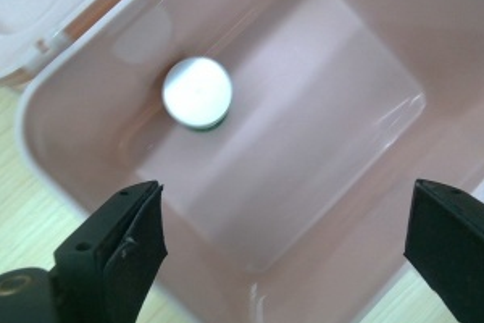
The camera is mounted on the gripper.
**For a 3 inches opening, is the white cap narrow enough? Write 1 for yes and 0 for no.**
1

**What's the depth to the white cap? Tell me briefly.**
I'd say 8.1 inches.

